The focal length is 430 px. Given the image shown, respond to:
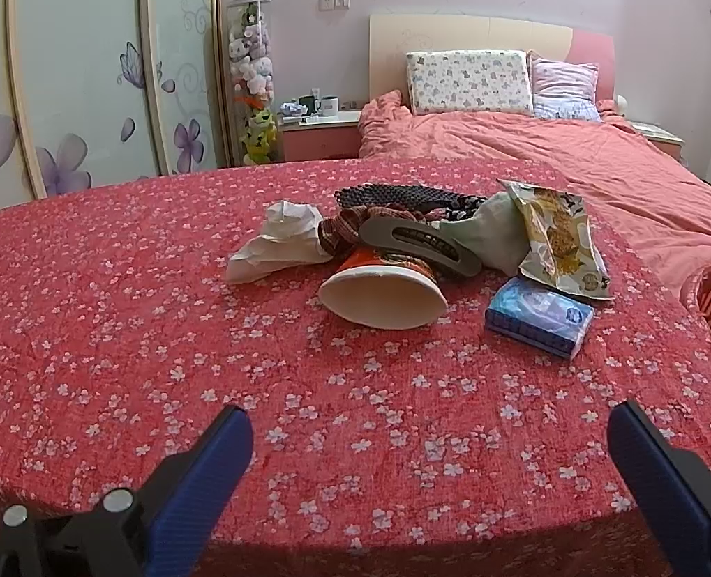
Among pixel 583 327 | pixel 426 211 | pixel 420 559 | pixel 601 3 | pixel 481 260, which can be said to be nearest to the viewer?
pixel 420 559

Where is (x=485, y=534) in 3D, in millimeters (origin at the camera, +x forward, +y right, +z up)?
(176, 58, -119)

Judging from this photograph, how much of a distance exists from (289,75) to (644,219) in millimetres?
1940

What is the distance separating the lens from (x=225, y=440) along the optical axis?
98 mm

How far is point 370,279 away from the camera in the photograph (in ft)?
1.007

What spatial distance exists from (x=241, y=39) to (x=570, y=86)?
1.762 metres

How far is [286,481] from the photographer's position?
0.697 feet

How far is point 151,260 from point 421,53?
197.1cm

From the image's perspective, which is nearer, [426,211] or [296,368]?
[296,368]

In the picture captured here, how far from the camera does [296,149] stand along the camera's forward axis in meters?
2.080

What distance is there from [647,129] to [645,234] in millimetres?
1719

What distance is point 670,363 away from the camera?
0.250 m

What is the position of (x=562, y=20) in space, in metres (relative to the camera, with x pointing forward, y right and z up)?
(1.890, 1.103, 1.557)

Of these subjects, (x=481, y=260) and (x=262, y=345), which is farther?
(x=481, y=260)

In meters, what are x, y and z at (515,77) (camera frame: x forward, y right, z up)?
(1.919, 0.788, 1.105)

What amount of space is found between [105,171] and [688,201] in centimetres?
197.1

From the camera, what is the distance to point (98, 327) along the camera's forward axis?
1.089ft

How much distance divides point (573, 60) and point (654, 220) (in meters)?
1.511

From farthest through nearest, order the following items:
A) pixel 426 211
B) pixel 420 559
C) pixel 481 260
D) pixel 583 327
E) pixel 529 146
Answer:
pixel 529 146 → pixel 426 211 → pixel 481 260 → pixel 583 327 → pixel 420 559

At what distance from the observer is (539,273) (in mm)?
325

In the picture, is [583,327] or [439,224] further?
[439,224]

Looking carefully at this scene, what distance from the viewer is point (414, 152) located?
1.434 meters

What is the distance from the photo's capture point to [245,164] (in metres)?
2.286
